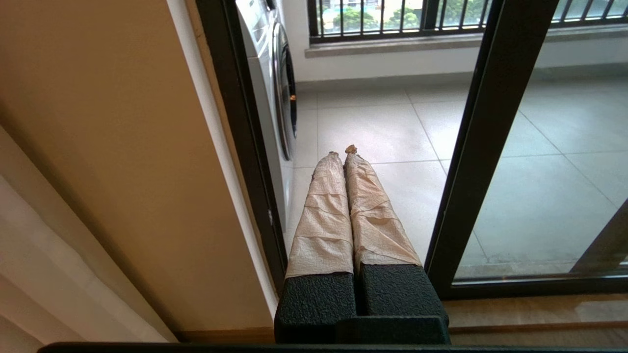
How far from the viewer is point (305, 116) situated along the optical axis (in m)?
2.100

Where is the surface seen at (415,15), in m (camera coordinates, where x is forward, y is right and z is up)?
(2.313, 0.735, 1.214)

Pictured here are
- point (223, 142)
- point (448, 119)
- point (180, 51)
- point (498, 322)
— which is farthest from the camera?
point (448, 119)

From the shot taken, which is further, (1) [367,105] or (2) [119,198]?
(1) [367,105]

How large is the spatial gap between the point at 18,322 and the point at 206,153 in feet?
1.476

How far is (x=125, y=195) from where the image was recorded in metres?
0.605

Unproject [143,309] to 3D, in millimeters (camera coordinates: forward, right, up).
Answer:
(776, -419, -314)

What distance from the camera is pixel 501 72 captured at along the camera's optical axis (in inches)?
20.69

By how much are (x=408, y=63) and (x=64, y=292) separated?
233.1cm

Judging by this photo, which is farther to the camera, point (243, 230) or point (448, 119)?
point (448, 119)

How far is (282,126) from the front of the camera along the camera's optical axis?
107.1 centimetres

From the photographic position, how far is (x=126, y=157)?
540 millimetres

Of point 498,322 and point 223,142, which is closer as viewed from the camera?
point 223,142

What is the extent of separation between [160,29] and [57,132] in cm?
27.7

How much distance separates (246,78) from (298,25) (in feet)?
6.322

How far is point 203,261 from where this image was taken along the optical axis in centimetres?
74.0

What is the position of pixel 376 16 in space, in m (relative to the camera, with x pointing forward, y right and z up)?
(2.316, 0.448, 1.203)

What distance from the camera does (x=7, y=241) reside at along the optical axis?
0.506 meters

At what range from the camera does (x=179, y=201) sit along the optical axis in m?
0.606

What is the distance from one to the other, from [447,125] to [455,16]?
97.3cm

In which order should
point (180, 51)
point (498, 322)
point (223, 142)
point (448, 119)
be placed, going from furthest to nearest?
point (448, 119) > point (498, 322) > point (223, 142) > point (180, 51)

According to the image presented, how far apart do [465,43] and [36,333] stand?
257.2 centimetres

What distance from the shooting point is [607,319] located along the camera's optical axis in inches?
37.07
